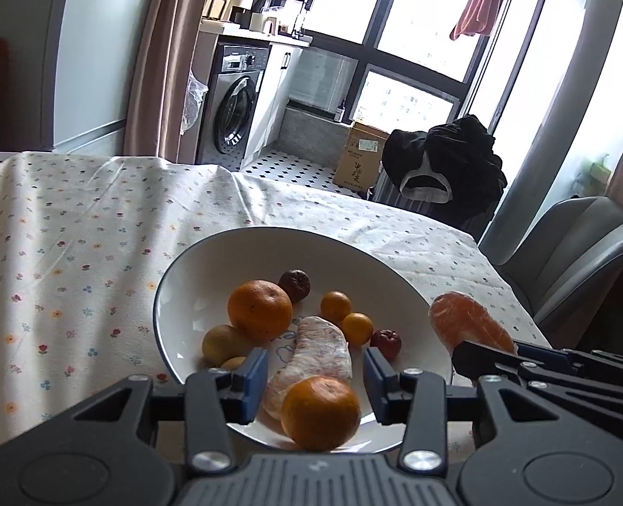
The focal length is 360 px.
pixel 454,74 depth (centimeters) ... 236
3D dist pixel 356,176 to pixel 311,342 (centimeters) ... 233
which farther pixel 311,342 vs pixel 387,92 ... pixel 387,92
range pixel 85,168 to pixel 387,92 (centimeters) ... 267
est. distance pixel 454,74 to pixel 236,53 (centimeters) ... 172
lens-to-pixel 359,116 distance (centimeters) ... 275
